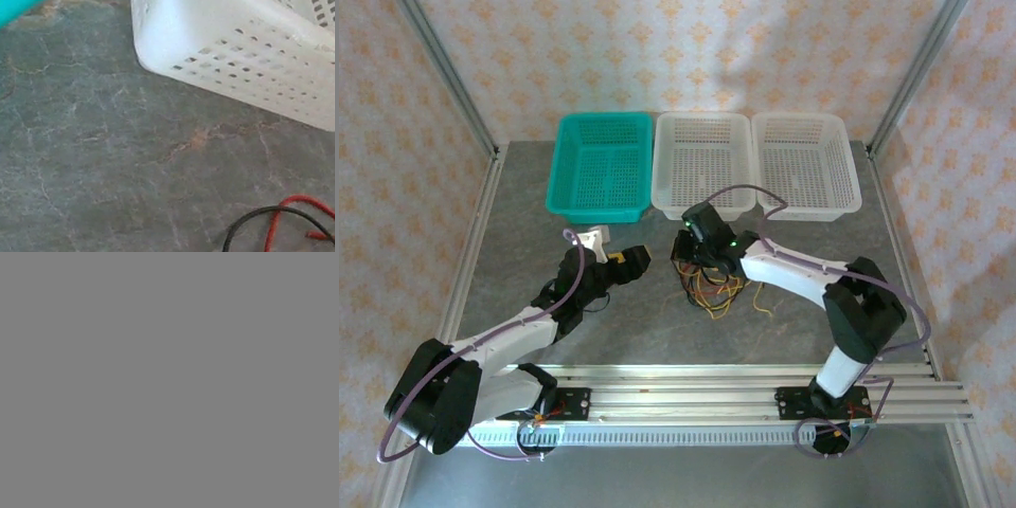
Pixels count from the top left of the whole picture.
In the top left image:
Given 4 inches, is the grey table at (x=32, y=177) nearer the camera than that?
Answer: Nope.
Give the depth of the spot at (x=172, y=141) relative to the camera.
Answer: Along the camera's viewing axis, the spot at (x=172, y=141) is 11 inches out.
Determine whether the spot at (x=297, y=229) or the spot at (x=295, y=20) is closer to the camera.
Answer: Of the spot at (x=297, y=229) and the spot at (x=295, y=20), nearest the camera position is the spot at (x=295, y=20).
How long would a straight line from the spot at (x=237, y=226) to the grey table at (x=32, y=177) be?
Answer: The distance of the spot at (x=237, y=226) from the grey table at (x=32, y=177) is about 5 inches.
